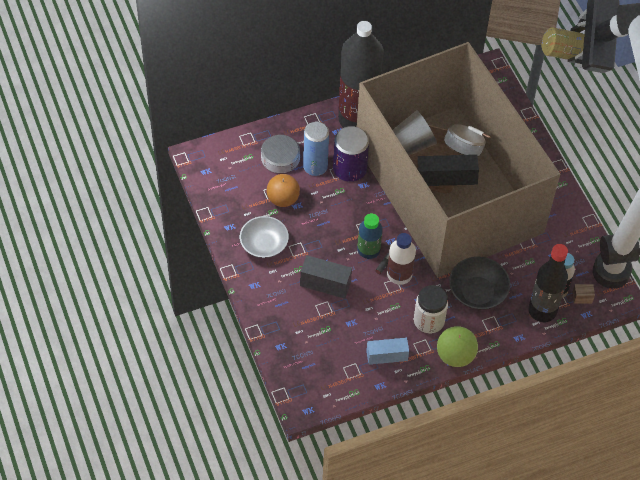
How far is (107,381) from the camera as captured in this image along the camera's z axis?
4018mm

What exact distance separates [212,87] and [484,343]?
838 mm

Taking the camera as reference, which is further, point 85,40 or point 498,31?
point 85,40

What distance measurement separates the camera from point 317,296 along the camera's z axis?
3.150 metres

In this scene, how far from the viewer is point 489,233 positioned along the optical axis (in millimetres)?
3127

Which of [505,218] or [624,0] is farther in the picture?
[624,0]

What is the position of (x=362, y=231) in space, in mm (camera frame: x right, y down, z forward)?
(88, -18, 3136)

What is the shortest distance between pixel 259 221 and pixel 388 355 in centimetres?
42.0

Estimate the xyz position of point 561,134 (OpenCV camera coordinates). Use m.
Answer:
(0.713, -0.311, 4.487)

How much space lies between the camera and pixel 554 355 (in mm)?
4089

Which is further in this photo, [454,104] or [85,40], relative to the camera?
[85,40]

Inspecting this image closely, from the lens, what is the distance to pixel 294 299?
10.317 ft

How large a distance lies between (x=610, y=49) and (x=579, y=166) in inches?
52.11

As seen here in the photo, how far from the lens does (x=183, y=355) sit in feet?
13.334

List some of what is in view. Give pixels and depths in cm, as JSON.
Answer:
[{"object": "bowl", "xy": [264, 236], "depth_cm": 322.1}]

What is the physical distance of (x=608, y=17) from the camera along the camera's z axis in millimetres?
3129

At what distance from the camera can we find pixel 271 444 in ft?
12.896

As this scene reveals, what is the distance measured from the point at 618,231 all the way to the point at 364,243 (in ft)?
1.702
